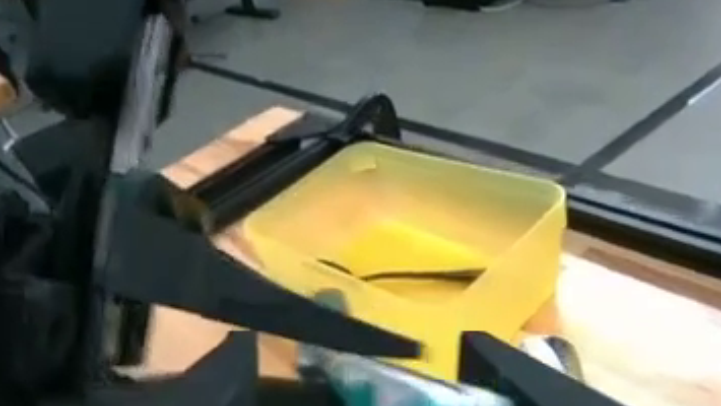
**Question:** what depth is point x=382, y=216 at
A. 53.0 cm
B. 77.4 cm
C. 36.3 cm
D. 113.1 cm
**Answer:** A.

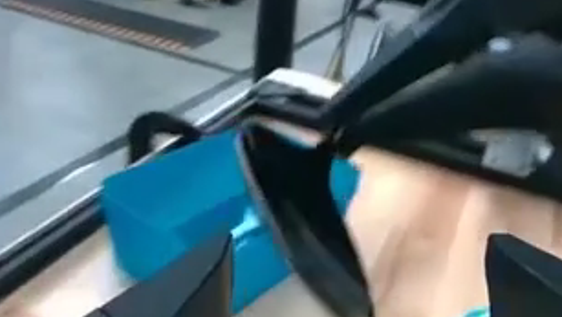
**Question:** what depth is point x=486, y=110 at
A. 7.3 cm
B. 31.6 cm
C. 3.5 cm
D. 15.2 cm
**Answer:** D.

